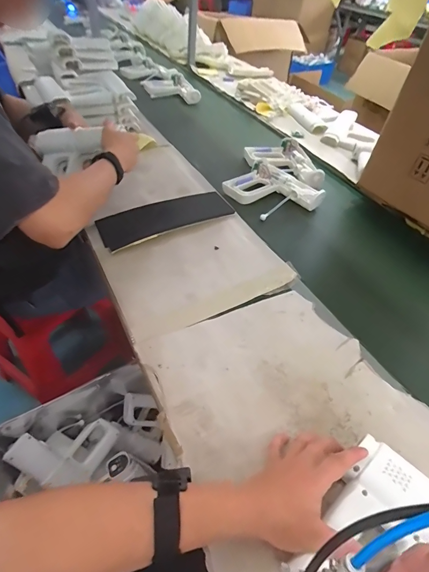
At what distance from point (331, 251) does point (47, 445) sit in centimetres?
86.5

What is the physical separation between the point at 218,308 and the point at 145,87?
1.262 metres

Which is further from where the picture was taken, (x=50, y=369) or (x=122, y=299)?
(x=50, y=369)

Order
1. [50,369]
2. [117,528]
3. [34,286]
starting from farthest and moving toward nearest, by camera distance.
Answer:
[50,369], [34,286], [117,528]

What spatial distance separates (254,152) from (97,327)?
2.935 feet

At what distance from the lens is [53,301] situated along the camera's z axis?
832 millimetres

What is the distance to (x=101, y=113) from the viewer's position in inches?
40.94

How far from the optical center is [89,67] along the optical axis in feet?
3.958

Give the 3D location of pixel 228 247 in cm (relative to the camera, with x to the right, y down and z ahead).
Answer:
(3.1, -8.4, 70.1)

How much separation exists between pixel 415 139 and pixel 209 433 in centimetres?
75.0

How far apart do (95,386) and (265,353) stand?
0.581 meters

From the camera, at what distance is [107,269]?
2.011 ft

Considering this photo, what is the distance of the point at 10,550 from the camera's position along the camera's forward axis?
246 mm

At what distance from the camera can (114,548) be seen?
28.2 centimetres

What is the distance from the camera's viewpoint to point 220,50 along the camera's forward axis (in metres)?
1.790

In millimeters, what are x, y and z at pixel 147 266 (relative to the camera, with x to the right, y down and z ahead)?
(-135, -38, 650)

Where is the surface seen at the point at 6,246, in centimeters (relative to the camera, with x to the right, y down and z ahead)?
(-40.3, -7.7, 62.6)

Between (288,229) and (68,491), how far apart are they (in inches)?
27.24

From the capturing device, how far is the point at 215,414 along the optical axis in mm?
464

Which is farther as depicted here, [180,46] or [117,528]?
[180,46]

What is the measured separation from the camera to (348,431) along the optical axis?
0.452m

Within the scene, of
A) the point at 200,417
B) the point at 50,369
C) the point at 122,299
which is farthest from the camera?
the point at 50,369

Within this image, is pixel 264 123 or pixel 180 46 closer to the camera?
pixel 264 123
